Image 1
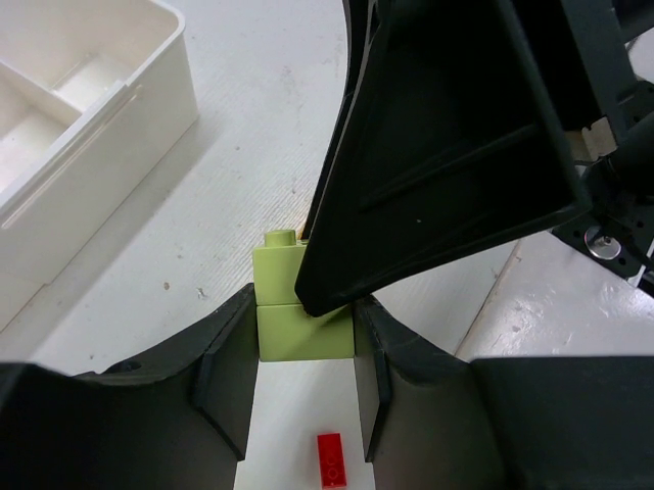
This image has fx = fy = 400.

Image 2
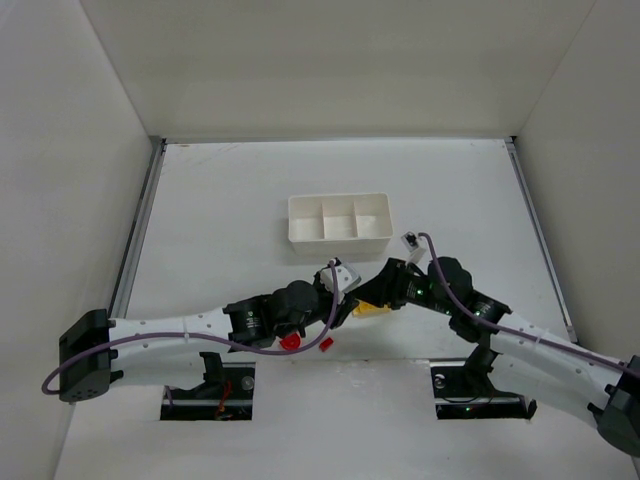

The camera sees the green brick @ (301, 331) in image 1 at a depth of 13 centimeters.
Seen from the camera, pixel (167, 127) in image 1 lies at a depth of 31 centimeters.
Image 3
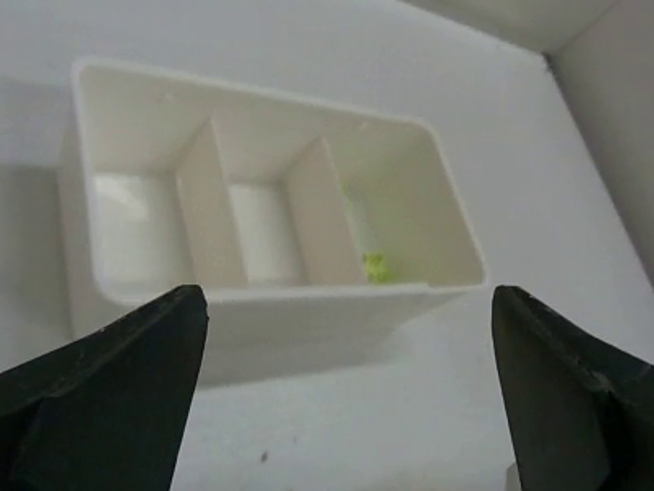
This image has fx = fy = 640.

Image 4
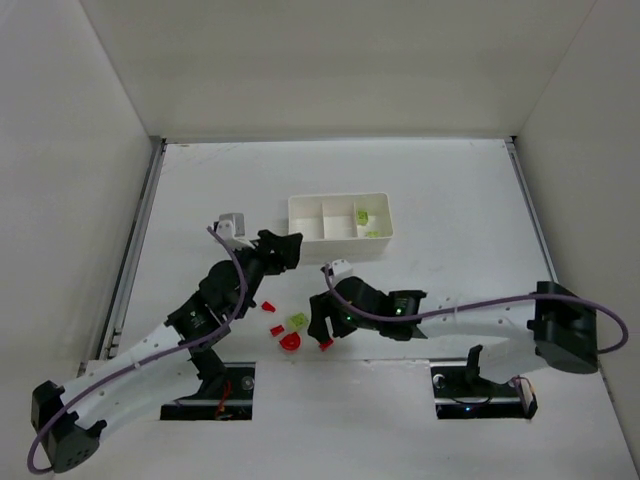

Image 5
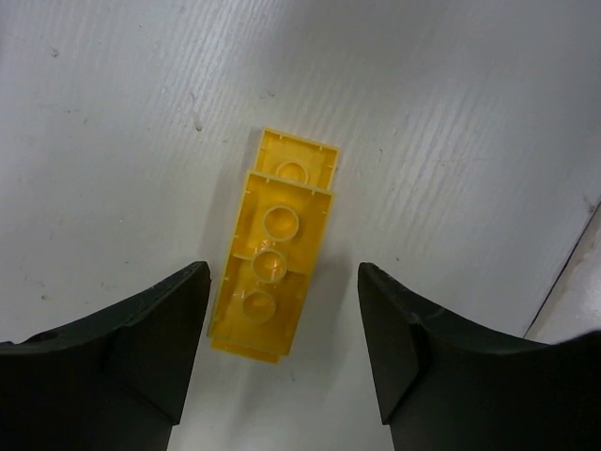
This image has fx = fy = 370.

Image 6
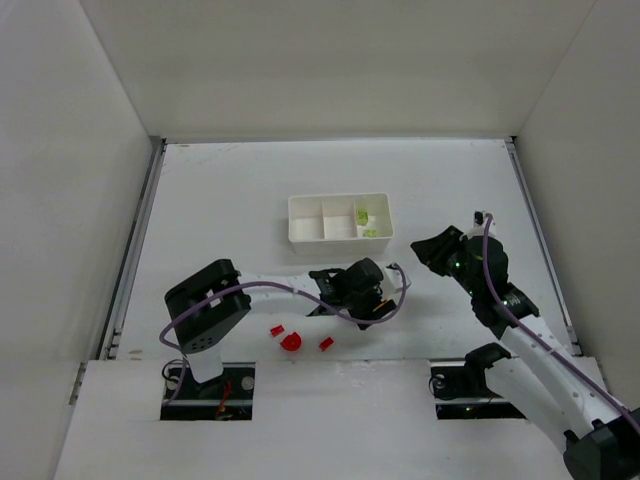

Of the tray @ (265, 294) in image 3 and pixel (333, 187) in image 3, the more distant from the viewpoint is pixel (333, 187) in image 3.
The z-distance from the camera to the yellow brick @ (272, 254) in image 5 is 13 centimeters.
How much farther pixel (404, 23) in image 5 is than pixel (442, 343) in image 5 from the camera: 8 centimeters.
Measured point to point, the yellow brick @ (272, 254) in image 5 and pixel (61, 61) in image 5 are 11 centimeters apart.
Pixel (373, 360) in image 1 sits 9 centimeters from the camera.
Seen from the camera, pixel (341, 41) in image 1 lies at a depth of 38 centimeters.
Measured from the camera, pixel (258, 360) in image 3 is 41 centimeters away.
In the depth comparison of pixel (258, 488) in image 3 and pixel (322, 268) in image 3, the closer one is pixel (258, 488) in image 3.
